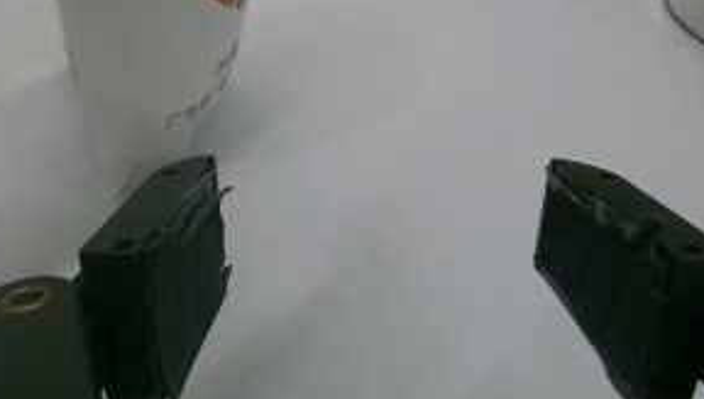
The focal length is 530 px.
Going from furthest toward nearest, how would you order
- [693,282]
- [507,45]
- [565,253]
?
1. [507,45]
2. [565,253]
3. [693,282]

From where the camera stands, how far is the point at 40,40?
187 mm

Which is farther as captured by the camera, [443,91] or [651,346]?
[443,91]

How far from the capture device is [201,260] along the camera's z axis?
0.302 feet

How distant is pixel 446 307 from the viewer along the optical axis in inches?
6.13

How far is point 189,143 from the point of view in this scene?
6.62 inches

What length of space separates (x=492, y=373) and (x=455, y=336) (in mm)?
14

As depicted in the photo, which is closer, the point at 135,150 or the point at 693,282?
the point at 693,282

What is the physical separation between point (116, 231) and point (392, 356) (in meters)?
0.089

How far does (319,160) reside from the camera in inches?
7.12

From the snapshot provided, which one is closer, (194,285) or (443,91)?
(194,285)

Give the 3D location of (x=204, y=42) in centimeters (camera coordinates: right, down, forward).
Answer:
(-4.0, -4.2, 14.3)

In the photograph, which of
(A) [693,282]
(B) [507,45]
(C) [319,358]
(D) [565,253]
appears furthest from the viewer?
(B) [507,45]

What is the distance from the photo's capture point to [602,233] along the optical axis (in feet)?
0.285

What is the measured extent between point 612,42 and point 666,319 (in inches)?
9.40

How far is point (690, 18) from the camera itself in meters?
0.293

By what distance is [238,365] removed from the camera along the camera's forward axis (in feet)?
0.431

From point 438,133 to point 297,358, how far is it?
105 millimetres

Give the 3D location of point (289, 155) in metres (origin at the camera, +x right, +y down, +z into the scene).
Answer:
(-0.021, -0.015, 0.179)

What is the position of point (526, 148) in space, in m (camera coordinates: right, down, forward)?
(0.068, -0.020, 0.208)

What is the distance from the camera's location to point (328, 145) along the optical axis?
0.609 feet

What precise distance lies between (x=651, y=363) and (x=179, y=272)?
0.234 feet

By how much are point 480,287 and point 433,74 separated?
10.0cm
